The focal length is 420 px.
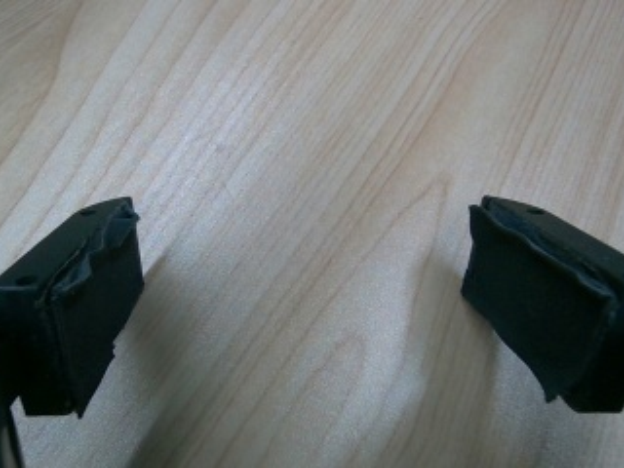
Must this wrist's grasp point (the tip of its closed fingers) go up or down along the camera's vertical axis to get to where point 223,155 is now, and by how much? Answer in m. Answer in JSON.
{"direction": "up", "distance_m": 0.024}

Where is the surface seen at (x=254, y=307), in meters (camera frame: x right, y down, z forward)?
(-0.014, 0.017, 0.098)

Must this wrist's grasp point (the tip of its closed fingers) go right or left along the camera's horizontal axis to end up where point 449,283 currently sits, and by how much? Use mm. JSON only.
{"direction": "right", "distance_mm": 33}

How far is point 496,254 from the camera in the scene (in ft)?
0.273

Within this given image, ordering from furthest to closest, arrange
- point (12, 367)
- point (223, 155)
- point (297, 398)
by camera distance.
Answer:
point (223, 155)
point (297, 398)
point (12, 367)

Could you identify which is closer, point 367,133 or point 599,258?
point 599,258

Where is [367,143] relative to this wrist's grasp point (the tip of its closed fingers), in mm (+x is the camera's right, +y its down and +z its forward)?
(15, -27, 8)

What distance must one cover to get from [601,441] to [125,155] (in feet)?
0.428

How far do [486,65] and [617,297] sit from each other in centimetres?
9.4

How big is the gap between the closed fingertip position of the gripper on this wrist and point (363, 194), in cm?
1.8

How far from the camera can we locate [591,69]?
0.138m

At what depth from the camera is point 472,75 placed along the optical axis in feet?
0.438

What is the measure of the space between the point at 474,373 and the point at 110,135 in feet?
0.364

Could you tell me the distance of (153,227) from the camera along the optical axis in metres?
0.104

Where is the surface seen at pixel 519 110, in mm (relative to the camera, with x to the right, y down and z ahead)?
(60, -36, 129)

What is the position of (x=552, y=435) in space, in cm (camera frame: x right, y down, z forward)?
(5.0, 4.2, 9.3)

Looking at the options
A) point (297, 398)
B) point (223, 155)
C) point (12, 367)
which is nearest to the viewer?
point (12, 367)

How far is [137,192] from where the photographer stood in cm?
10.8

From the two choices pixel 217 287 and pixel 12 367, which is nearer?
pixel 12 367

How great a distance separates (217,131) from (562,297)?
3.56 inches

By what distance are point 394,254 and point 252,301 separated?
0.121 feet

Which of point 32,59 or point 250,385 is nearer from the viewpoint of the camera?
point 250,385

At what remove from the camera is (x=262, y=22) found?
13.7cm

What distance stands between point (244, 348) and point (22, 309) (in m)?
0.048

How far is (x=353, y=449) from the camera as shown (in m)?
0.088

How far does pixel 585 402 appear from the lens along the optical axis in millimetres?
70

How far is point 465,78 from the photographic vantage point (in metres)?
0.132
